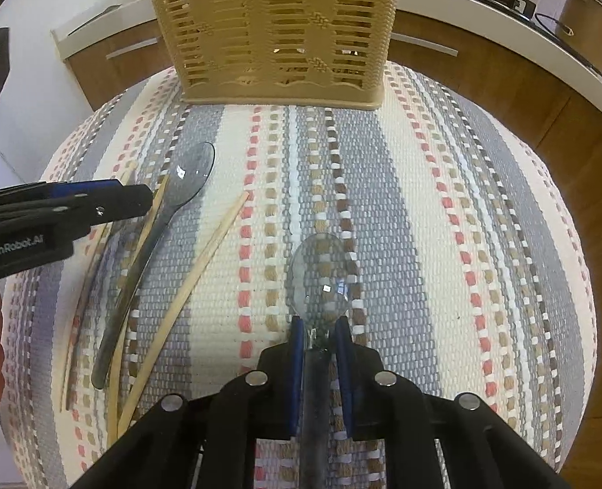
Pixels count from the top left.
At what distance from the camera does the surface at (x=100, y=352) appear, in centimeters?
about 12.2 centimeters
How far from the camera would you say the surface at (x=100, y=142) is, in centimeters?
about 21.4 centimeters
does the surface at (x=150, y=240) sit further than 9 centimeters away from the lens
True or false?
true
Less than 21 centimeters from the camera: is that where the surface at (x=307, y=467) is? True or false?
true
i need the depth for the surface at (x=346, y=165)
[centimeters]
about 17.2 centimeters
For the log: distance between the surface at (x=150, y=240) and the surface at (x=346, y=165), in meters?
about 0.134 meters
